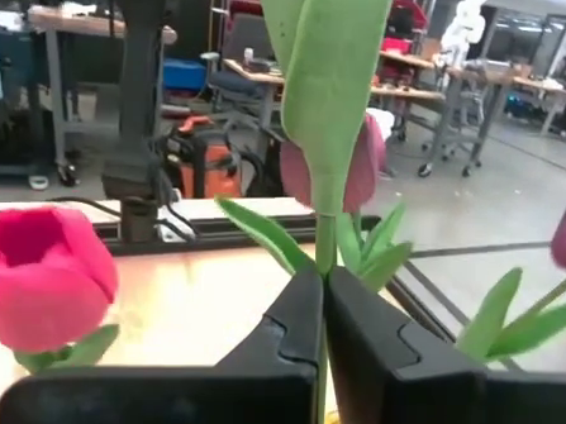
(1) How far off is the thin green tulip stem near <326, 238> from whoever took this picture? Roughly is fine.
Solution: approx. 0.1 meters
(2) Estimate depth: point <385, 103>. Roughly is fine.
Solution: approx. 3.5 meters
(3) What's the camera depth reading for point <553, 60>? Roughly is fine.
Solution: approx. 4.9 meters
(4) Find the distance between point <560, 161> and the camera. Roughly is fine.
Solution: approx. 4.8 meters
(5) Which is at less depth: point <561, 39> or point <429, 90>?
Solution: point <429, 90>
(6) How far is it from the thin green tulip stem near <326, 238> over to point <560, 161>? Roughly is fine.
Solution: approx. 5.8 meters
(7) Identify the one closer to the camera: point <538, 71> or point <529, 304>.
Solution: point <529, 304>
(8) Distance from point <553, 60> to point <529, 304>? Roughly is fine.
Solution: approx. 4.1 meters
